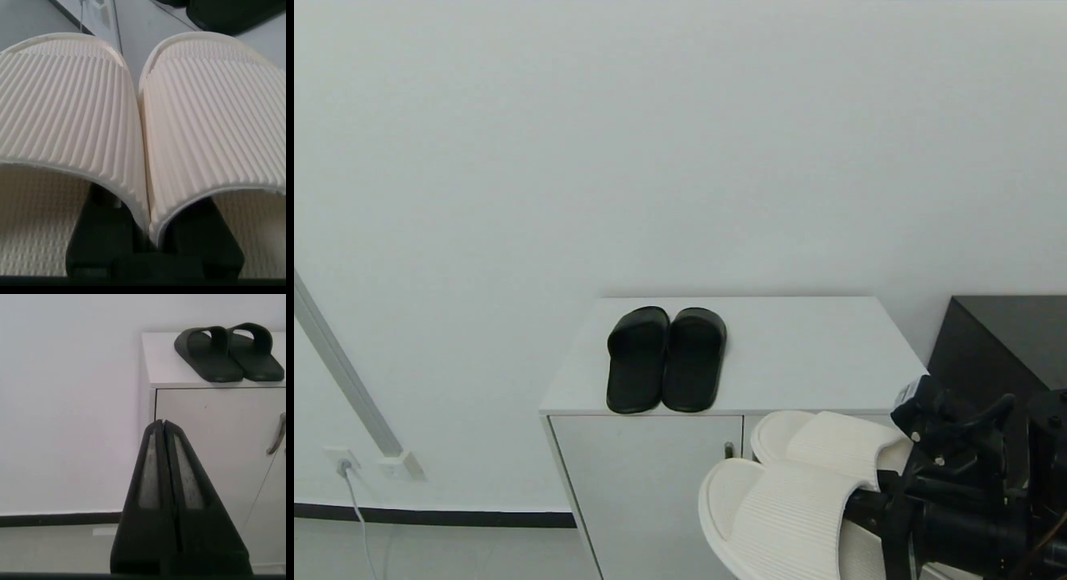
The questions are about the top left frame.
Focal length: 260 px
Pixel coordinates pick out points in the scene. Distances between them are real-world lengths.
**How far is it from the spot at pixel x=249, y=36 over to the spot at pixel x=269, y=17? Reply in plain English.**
The 3D distance between the spot at pixel x=249, y=36 and the spot at pixel x=269, y=17 comes to 4.5 centimetres.

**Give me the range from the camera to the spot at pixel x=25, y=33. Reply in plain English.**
From the viewpoint of this photo, the spot at pixel x=25, y=33 is 150.8 centimetres away.

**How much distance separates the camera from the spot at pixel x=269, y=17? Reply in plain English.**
The spot at pixel x=269, y=17 appears at a camera distance of 32.9 centimetres.

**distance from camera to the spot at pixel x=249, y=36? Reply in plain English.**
The photo places the spot at pixel x=249, y=36 at a depth of 31.4 centimetres.

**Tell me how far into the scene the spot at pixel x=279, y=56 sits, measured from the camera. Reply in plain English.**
The spot at pixel x=279, y=56 sits 29.5 centimetres from the camera.

